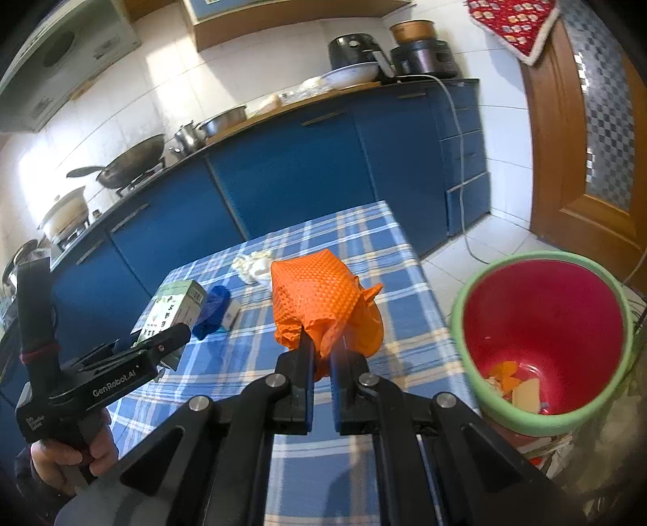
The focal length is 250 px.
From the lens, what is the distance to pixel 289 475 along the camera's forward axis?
0.145 metres

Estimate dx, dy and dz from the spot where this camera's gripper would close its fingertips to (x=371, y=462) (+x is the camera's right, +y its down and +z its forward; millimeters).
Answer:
(36, 106, 9)

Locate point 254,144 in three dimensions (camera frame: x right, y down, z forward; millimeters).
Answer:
(-188, -349, 626)

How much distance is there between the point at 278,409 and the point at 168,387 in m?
0.295

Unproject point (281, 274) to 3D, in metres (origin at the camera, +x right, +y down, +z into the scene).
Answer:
(-0.023, 0.004, 0.141)

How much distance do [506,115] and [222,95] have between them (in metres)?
1.358

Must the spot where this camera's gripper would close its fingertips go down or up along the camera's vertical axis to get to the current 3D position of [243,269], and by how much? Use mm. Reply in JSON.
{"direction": "up", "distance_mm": 34}

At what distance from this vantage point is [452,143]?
35.18 inches

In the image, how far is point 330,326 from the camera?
0.107 metres

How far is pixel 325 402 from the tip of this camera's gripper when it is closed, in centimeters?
10.3

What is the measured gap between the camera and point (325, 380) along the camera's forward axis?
0.696ft

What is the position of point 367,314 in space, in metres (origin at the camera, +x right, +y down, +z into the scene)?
(0.025, 0.025, 0.129)

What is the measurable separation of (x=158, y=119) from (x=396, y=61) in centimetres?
114.7

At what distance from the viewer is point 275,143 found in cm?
64.7

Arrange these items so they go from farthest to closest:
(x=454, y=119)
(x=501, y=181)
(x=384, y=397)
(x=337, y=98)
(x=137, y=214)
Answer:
(x=501, y=181)
(x=454, y=119)
(x=337, y=98)
(x=137, y=214)
(x=384, y=397)

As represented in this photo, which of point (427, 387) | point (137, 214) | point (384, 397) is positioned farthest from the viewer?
point (137, 214)

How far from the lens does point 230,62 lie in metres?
0.821

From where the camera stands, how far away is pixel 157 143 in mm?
679

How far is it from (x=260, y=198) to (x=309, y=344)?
672 millimetres

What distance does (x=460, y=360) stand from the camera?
0.177 m

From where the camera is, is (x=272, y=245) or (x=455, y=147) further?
(x=455, y=147)

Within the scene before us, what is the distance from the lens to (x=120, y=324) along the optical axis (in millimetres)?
647

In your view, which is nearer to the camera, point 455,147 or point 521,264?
point 521,264

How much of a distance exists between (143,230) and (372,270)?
2.166 ft

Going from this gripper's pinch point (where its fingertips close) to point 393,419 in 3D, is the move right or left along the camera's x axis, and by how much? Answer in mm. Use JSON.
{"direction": "right", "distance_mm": 19}

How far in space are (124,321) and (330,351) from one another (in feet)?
2.937

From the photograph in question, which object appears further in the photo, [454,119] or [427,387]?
[454,119]
